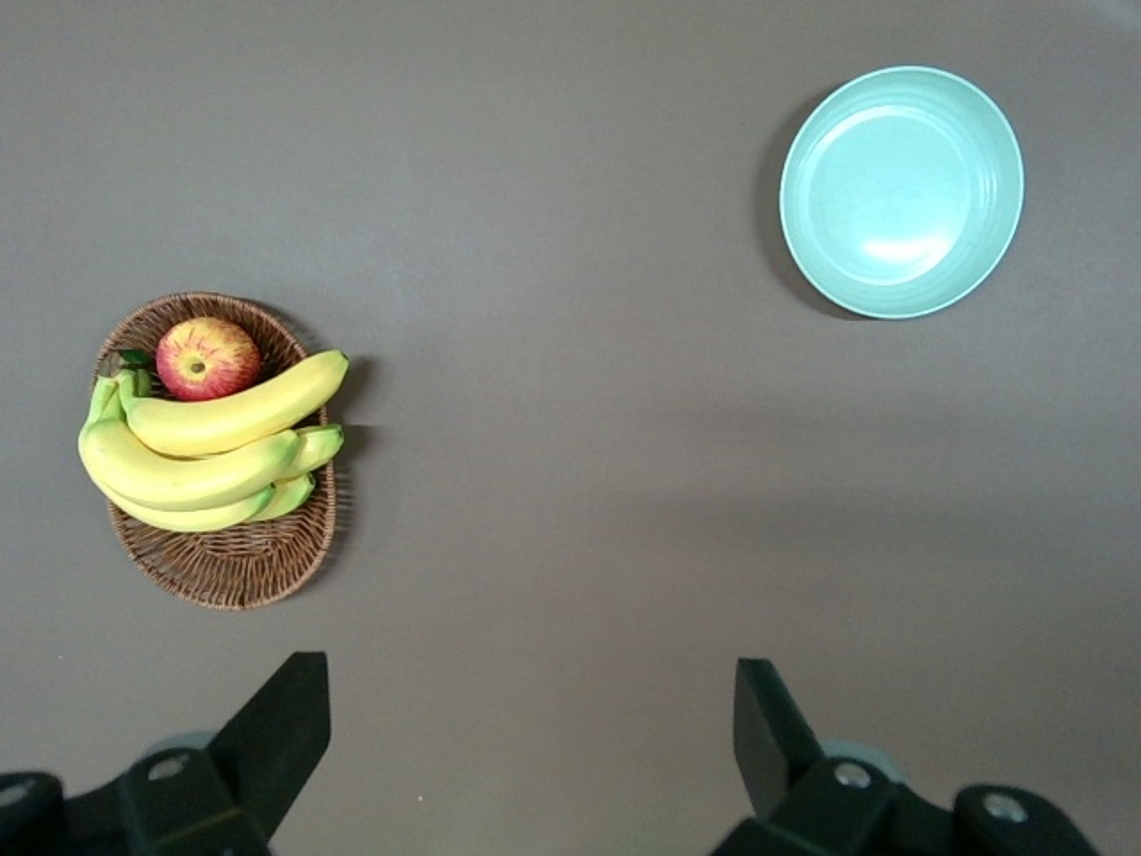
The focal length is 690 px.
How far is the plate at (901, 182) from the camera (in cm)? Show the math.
True span ≈ 19.8 cm
Edge pixels: (901, 66), (901, 318)
Apparent span = 318 − 66 = 252 px
Distance = focal length × true span ÷ apparent span = 690 × 19.8 ÷ 252 = 54.2 cm
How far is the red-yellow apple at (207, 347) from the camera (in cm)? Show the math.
True span ≈ 6.4 cm
Edge pixels: (207, 318), (207, 398)
Apparent span = 398 − 318 = 80 px
Distance = focal length × true span ÷ apparent span = 690 × 6.4 ÷ 80 = 55.2 cm
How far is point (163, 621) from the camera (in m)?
0.649
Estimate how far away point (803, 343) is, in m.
0.603
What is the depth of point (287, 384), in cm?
54.4
